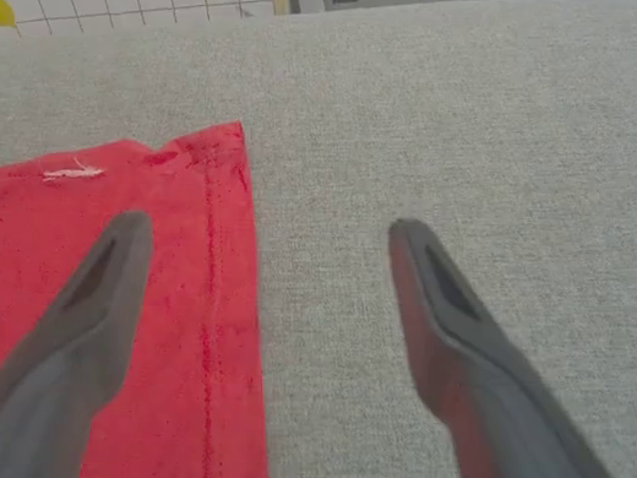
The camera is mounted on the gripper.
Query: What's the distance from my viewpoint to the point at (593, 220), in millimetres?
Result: That's 238 mm.
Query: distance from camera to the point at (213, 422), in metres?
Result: 0.18 m or so.
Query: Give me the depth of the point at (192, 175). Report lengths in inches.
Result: It's 10 in away.
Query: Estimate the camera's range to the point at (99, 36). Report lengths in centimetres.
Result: 36 cm from the camera.
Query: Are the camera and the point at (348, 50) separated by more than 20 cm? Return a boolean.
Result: True
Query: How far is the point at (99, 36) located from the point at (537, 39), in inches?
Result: It's about 10 in.
